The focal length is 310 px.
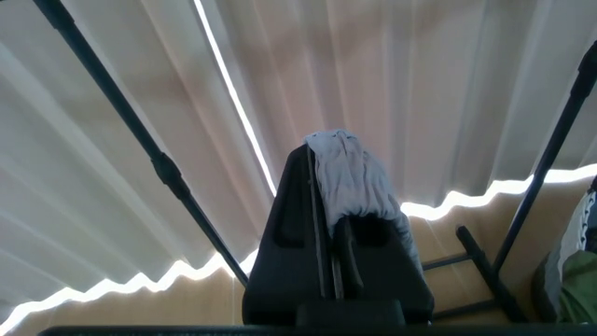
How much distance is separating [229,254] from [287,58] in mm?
482

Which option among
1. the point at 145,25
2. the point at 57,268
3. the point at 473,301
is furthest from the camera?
the point at 57,268

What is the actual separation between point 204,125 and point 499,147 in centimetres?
100.2

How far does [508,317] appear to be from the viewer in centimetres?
94.0

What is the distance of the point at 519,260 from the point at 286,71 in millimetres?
1028

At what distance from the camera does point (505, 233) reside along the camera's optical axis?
113.9cm

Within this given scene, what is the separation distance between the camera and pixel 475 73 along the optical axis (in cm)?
85.6

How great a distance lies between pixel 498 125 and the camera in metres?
1.009

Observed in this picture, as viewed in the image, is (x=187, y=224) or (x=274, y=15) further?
(x=187, y=224)

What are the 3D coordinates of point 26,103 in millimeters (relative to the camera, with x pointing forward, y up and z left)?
(735, 155, 653)

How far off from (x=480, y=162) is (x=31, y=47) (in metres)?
1.346

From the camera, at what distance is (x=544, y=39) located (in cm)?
81.6

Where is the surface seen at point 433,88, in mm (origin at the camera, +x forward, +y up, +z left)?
(867, 225, -389)

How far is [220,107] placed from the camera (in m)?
0.789

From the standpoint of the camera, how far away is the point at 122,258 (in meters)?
1.183

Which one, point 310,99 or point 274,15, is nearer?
point 274,15

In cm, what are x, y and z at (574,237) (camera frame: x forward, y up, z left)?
(67.2, -15.6, -61.4)

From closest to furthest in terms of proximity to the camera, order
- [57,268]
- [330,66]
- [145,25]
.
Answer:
[145,25]
[330,66]
[57,268]

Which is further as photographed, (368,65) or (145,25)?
(368,65)

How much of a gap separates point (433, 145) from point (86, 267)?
1398 millimetres

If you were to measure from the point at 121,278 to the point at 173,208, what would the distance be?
0.526 meters

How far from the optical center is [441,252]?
45.05 inches

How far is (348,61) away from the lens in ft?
2.525
